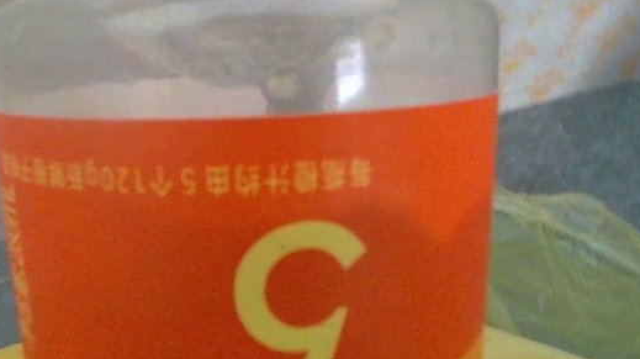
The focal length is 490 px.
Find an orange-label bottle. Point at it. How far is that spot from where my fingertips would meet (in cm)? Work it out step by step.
Where the fingertips would meet: at (261, 335), depth: about 9.4 cm
Orange-label bottle: at (263, 283), depth: about 4.8 cm
Forward = object depth - fingertip depth = 4.8 - 9.4 = -4.6 cm
Right of the fingertips: about 0.0 cm
Down from the fingertips: about -2.2 cm
Distance = sqrt(forward^2 + right^2 + down^2) = sqrt((-4.6)^2 + 0.0^2 + (-2.2)^2) = 5.1 cm
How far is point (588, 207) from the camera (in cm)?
21.3
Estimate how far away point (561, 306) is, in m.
0.237
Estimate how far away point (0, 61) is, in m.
0.056
